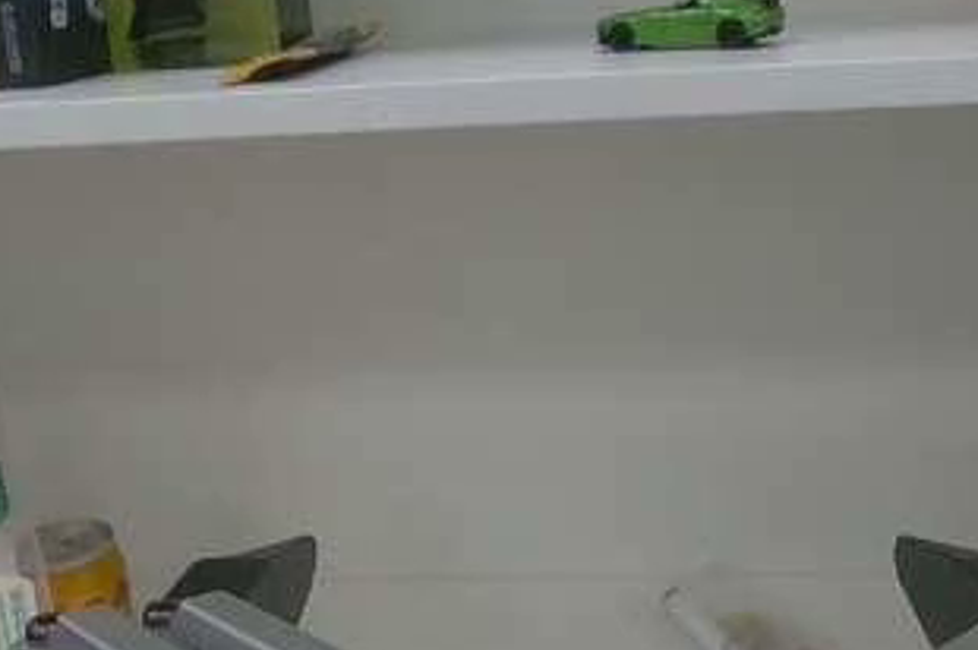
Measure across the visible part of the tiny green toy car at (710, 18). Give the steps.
Real span ≈ 7.8 cm
Edge pixels: (600, 25), (783, 14)
Apparent span = √((783 - 600)² + (25 - 14)²) = 183 px
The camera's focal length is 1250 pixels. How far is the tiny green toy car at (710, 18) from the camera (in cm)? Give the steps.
Depth = focal length · real span / apparent span = 1250 · 7.8 / 183 = 53.3 cm
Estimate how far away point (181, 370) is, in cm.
77.8
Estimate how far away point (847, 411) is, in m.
0.75
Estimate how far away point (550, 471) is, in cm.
77.6
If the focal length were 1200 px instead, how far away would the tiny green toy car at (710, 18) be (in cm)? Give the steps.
Depth = focal length · real span / apparent span = 1200 · 7.8 / 183 = 51.1 cm
